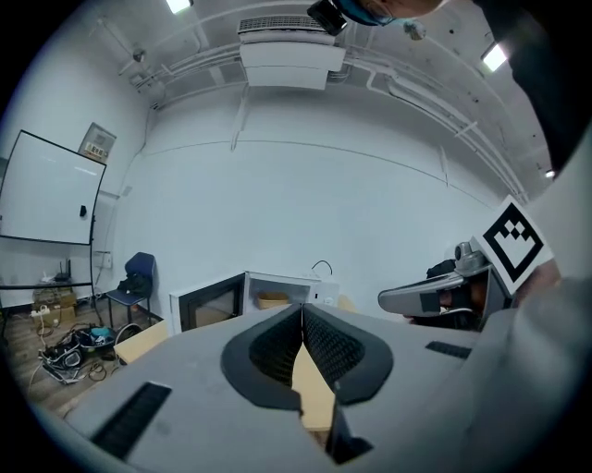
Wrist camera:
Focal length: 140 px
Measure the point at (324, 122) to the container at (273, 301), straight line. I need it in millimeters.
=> 1706 mm
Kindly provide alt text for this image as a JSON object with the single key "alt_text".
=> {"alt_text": "Fisheye view from a gripper facing an open white microwave in a room with a whiteboard, a chair and exposed ceiling pipes"}
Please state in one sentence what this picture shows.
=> The picture shows a fisheye view past a gripper's dark, textured fingers toward an open microwave in a white-walled room.
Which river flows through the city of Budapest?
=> The Danube
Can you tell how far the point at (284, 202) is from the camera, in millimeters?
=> 1158 mm
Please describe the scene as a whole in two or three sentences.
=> A gripper with dark, ridged fingers occupies the foreground of a wide, circular fisheye view, with an open white microwave beyond it. To the left are a whiteboard, a dark blue chair and a tangle of cables and equipment on the floor. To the right is another grey device beside a black-and-white square marker, and pipes and lights run across the ceiling above a plain white wall.
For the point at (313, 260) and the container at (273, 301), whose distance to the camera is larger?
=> The point at (313, 260)
